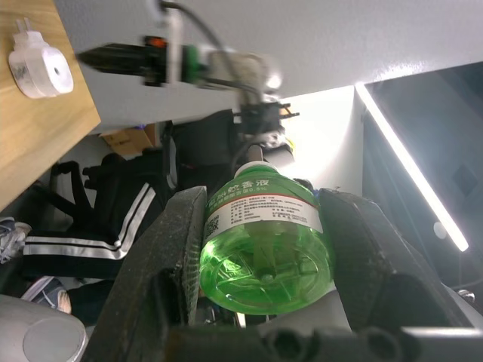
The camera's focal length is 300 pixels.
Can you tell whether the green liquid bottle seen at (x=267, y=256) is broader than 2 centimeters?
Yes.
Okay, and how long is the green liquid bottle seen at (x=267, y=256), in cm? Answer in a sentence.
It's about 5.6 centimeters long.
